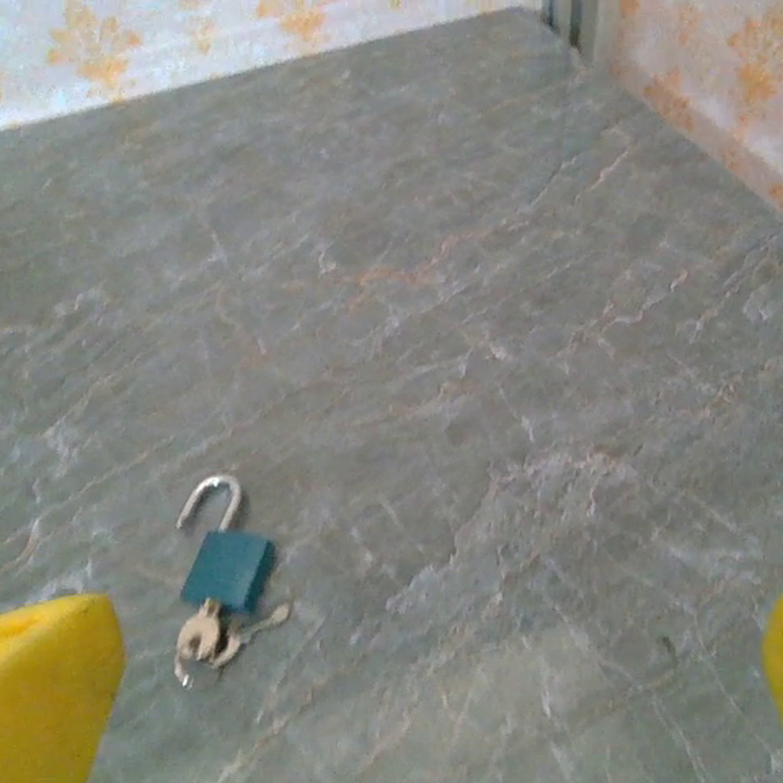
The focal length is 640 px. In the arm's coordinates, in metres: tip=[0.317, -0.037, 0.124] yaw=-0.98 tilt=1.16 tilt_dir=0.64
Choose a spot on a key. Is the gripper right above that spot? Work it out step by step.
Key: pixel (206, 633)
Going straight down, the gripper lands at: (482, 765)
Error right in the image: about -0.086 m
Error up in the image: about 0.037 m
Image right, in the arm's axes = (cos(yaw), sin(yaw)) = (cos(-0.98), sin(-0.98)) = (0.557, -0.830)
Image up, in the arm's axes = (-sin(yaw), cos(yaw)) = (0.830, 0.557)
Move = error right * image right + error up * image up = -0.086 * (0.557, -0.830) + 0.037 * (0.830, 0.557) = (-0.017, 0.092) m
Target = tip + move = (0.317, -0.037) + (-0.017, 0.092) = (0.300, 0.055) m
Distance to move = sqrt((-0.017)^2 + 0.092^2) = 0.094 m
Lined up (within 0.02 m)? 0.094 >= 0.02, so no
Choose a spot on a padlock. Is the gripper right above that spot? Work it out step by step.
Padlock: pixel (227, 570)
Going straight down, the gripper lands at: (482, 765)
Error right in the image: about -0.082 m
Error up in the image: about 0.056 m
Image right, in the arm's axes = (cos(yaw), sin(yaw)) = (cos(-0.98), sin(-0.98)) = (0.557, -0.830)
Image up, in the arm's axes = (-sin(yaw), cos(yaw)) = (0.830, 0.557)
Move = error right * image right + error up * image up = -0.082 * (0.557, -0.830) + 0.056 * (0.830, 0.557) = (0.001, 0.099) m
Target = tip + move = (0.317, -0.037) + (0.001, 0.099) = (0.318, 0.062) m
Distance to move = sqrt(0.001^2 + 0.099^2) = 0.099 m
Lined up (within 0.02 m)? 0.099 >= 0.02, so no
